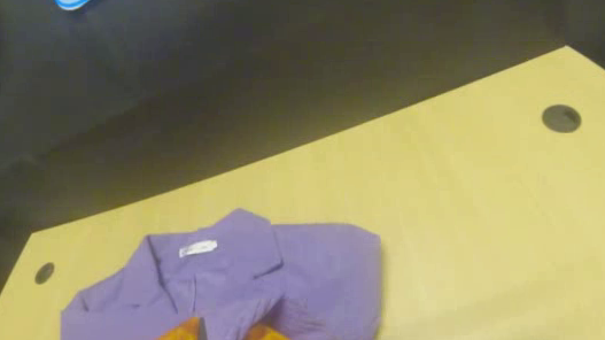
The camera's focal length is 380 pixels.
Operator: Find the depth of the shirt at <273, 276>. A rough figure will do.
Robot: 38 cm
Operator: Estimate the distance between the camera and the table at <514, 247>. A rough figure will do.
Robot: 32 cm
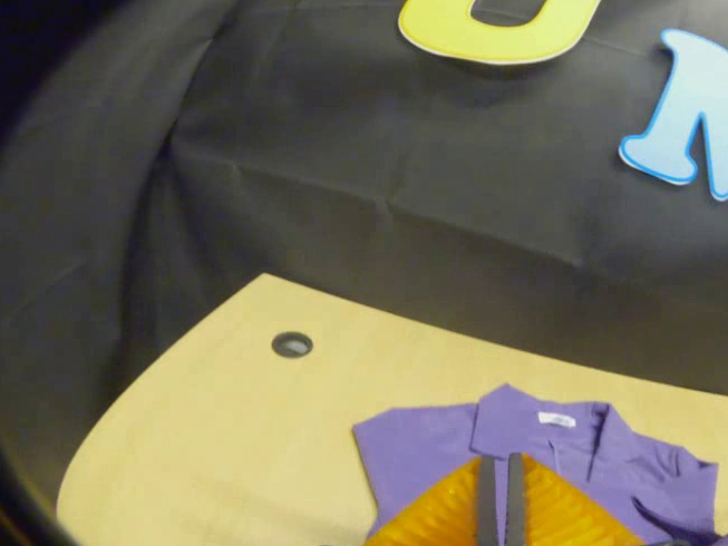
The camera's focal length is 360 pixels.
Operator: Find the depth of the wooden table at <234, 451>. A rough figure will do.
Robot: 32 cm
Operator: Estimate the distance between the camera and point <580, 371>. A rough figure will do.
Robot: 50 cm
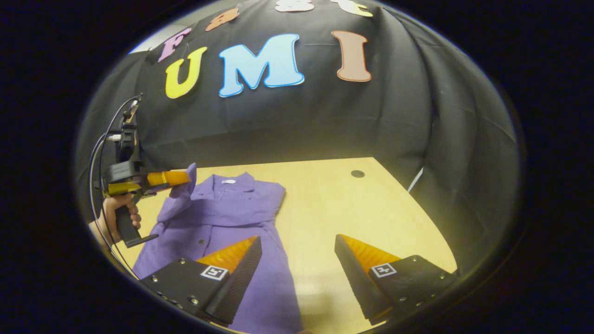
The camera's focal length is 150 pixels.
Operator: Find the depth of the garment at <218, 222>. A rough figure will do.
Robot: 32 cm
Operator: Estimate the distance between the camera and the tabletop at <352, 208>. A rough figure will do.
Robot: 38 cm
